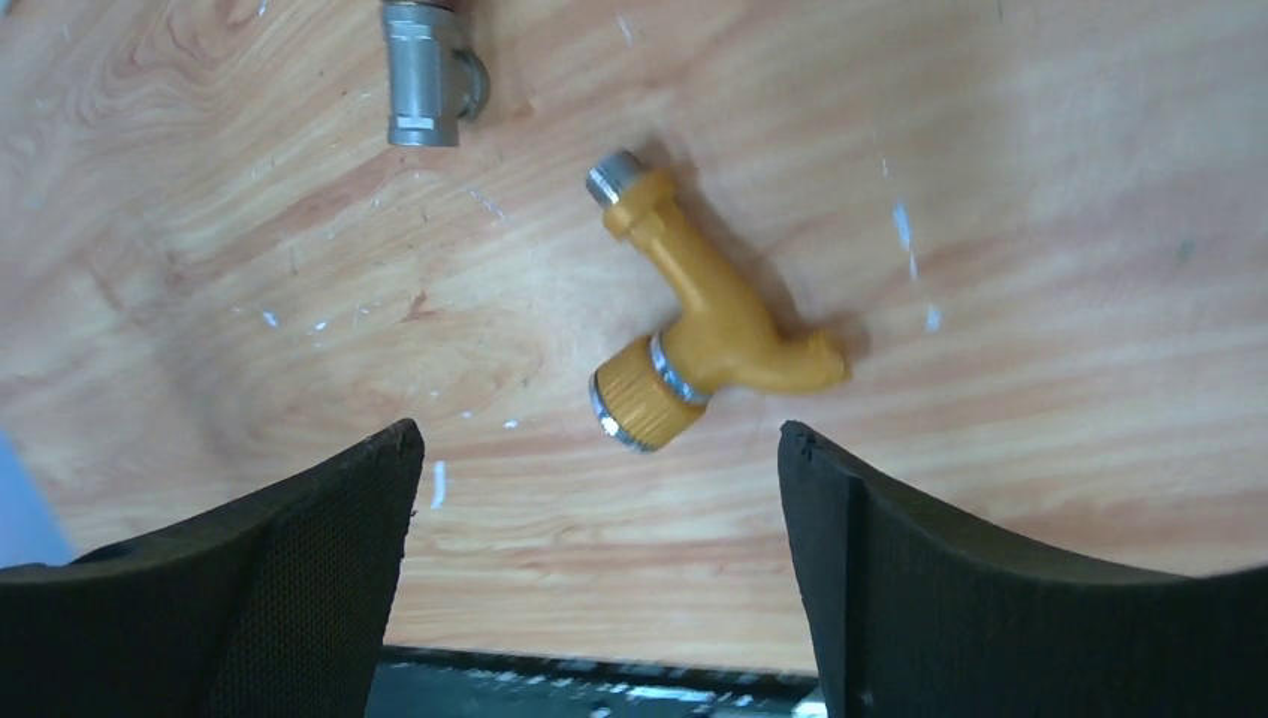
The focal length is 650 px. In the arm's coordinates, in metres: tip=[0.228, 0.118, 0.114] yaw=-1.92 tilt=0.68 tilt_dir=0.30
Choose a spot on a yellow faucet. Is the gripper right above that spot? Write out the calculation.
Yellow faucet: pixel (724, 347)
Spot straight below the gripper: (717, 341)
Offset right in the image ≈ 0.003 m
Offset up in the image ≈ -0.002 m
Image right, in the arm's axes = (cos(yaw), sin(yaw)) = (cos(-1.92), sin(-1.92)) = (-0.342, -0.940)
Image up, in the arm's axes = (-sin(yaw), cos(yaw)) = (0.940, -0.342)
Move = offset right × image right + offset up × image up = 0.003 × (-0.342, -0.940) + (-0.002) × (0.940, -0.342) = (-0.003, -0.002) m
New position = tip + move = (0.228, 0.118) + (-0.003, -0.002) = (0.225, 0.116) m
Length of the move = √((-0.003)² + (-0.002)²) = 0.004 m
Lined up (within 0.02 m)? 0.004 < 0.02, so yes
